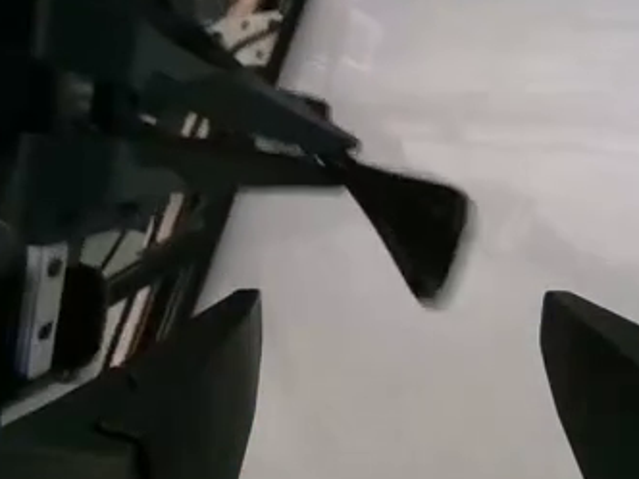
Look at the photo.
Q1. Tell me: the surface at 268,460 or the surface at 222,154, which is nearer the camera?
A1. The surface at 222,154 is closer to the camera.

Q2. Depth check: which is nearer the camera, the surface at 118,216 or the surface at 626,387?
A2. The surface at 626,387 is in front.

Q3. Can you measure the surface at 268,460 to the surface at 139,83? (in millimeters)
A3. Approximately 341mm.

Q4. Looking at this photo, what's the depth of the surface at 154,22? (in millimeters)
A4. It's 146mm away.

